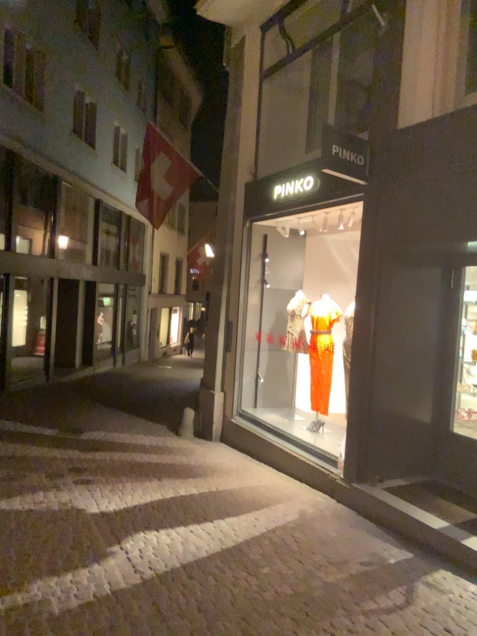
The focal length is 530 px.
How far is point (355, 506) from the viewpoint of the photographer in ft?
16.2

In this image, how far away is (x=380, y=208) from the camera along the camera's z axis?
496cm

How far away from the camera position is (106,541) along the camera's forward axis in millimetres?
4133

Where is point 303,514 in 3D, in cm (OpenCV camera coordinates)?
(59, 183, 477)

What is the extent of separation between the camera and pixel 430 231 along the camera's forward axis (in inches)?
176

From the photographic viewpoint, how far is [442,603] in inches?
130

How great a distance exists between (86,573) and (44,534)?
80cm

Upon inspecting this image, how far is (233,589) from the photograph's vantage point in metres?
3.45

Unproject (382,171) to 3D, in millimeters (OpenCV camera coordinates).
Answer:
(1350, -1300, 4941)

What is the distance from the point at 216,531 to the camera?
436 cm

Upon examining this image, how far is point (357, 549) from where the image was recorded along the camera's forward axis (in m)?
4.09

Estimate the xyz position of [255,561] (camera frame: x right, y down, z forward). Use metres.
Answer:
(0.13, 1.82, 3.85)

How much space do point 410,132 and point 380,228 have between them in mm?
879

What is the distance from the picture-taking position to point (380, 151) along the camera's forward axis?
498cm
